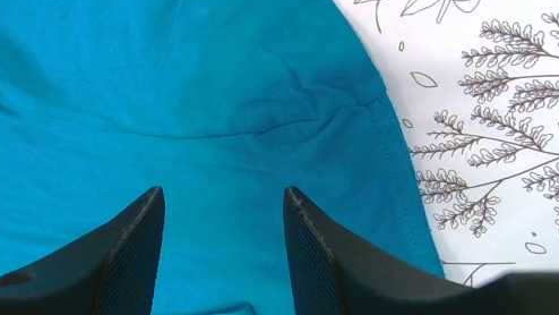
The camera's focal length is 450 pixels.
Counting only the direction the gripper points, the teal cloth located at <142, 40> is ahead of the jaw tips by 3 in.
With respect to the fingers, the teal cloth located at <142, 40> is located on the left.
